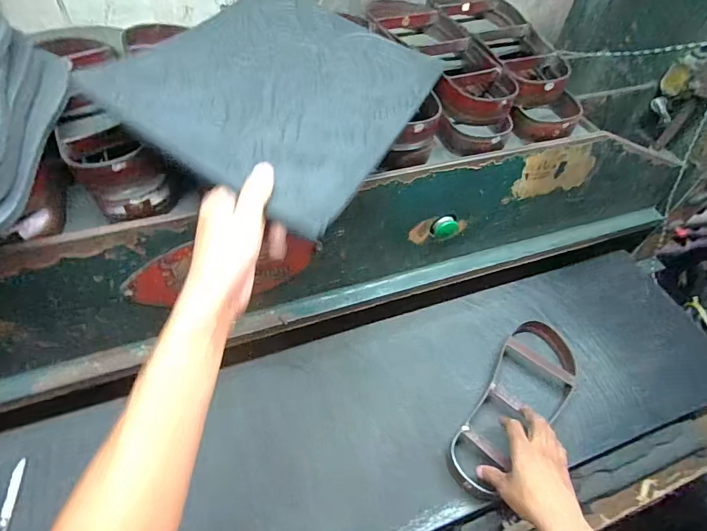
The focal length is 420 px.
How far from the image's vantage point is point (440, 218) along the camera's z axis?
0.611 m

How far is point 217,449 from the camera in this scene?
0.583 m

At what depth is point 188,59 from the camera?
0.444m

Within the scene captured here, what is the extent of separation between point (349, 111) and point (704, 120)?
62.9 centimetres

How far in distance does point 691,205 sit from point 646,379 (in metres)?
0.363

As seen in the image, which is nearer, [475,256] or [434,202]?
[434,202]

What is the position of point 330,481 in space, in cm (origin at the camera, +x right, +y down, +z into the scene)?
(-3.1, 29.3, 56.9)

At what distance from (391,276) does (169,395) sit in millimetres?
415

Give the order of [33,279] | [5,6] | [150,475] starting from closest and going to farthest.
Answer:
[150,475] < [33,279] < [5,6]

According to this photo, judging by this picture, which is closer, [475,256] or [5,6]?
[475,256]

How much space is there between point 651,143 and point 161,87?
826mm

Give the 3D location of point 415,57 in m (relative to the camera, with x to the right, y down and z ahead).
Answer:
(0.081, -0.270, 0.545)

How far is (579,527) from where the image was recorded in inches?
17.56

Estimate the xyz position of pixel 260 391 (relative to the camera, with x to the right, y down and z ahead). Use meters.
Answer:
(-0.142, 0.192, 0.638)

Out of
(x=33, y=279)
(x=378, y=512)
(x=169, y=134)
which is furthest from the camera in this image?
(x=378, y=512)

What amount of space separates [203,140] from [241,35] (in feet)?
0.624

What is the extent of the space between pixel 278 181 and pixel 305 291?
10.14 inches

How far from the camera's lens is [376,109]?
473 millimetres

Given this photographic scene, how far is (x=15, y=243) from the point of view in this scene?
1.353ft

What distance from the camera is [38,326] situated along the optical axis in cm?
49.3

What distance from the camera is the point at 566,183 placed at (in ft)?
2.140

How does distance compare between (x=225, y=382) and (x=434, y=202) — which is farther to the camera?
(x=225, y=382)

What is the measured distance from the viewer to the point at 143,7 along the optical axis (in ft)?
4.343
